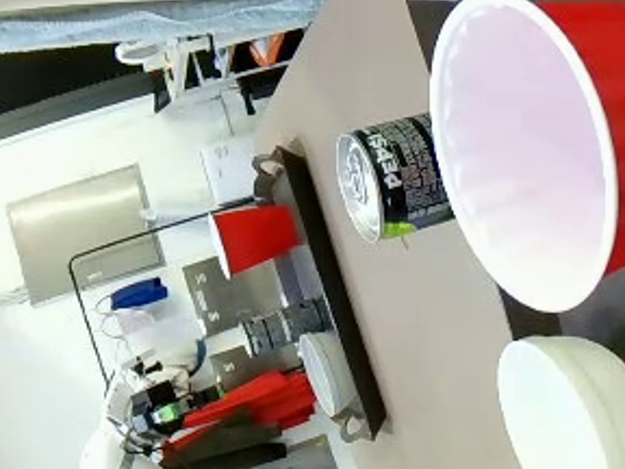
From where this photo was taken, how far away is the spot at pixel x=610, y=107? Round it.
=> 0.18 m.
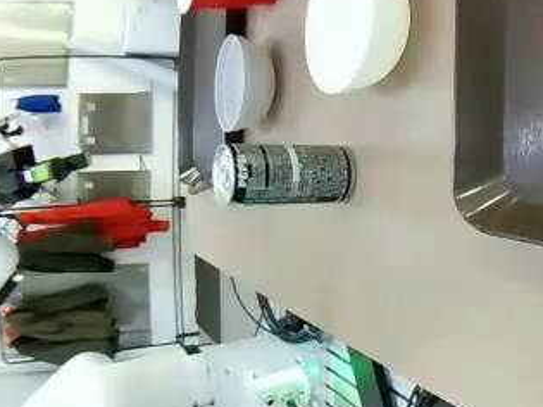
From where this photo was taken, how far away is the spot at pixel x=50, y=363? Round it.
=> 4.17 m.
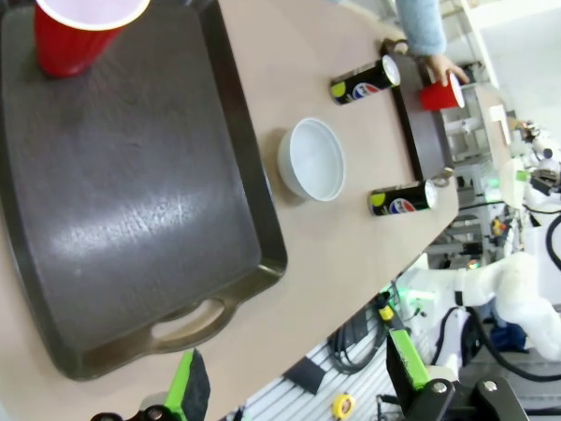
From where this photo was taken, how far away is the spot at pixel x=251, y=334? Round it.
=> 0.39 m.
